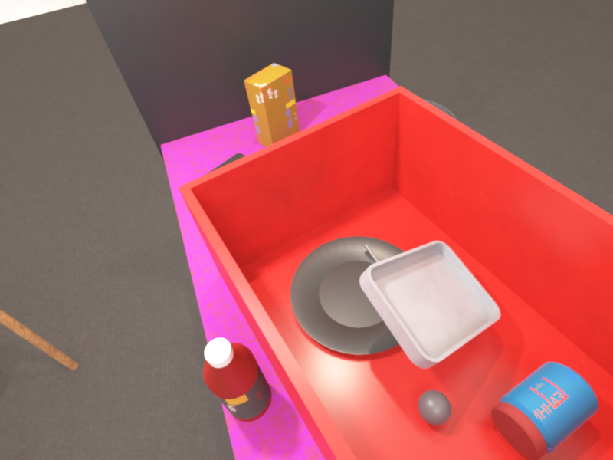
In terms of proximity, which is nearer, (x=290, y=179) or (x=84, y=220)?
(x=290, y=179)

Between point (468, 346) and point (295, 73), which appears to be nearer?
point (468, 346)

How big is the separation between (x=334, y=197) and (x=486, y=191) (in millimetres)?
264

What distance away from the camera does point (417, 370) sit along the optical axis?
571mm

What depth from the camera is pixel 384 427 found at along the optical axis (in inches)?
20.78

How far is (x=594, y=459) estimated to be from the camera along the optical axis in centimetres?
48.1

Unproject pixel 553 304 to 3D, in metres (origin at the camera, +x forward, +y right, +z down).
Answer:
(0.571, 0.359, 0.108)

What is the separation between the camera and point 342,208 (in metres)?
0.773

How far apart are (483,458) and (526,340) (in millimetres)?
184

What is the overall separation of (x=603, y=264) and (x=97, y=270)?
176.8 centimetres

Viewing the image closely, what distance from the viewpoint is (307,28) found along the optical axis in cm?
93.3

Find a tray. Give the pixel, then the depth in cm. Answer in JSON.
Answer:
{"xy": [429, 301], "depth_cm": 53.5}

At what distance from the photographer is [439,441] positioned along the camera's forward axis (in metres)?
0.511

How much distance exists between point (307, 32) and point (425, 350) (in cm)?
78.4

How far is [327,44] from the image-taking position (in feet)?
3.208

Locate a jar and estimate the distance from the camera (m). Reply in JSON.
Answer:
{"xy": [544, 409], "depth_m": 0.456}

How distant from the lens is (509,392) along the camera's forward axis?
1.622 feet

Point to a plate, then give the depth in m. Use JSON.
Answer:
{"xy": [341, 296], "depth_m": 0.658}

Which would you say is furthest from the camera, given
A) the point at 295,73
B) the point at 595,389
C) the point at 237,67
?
the point at 295,73

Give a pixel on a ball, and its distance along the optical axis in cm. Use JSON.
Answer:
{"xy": [434, 407], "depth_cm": 49.9}

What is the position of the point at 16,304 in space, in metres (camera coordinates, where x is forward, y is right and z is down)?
(1.630, -1.202, 0.310)
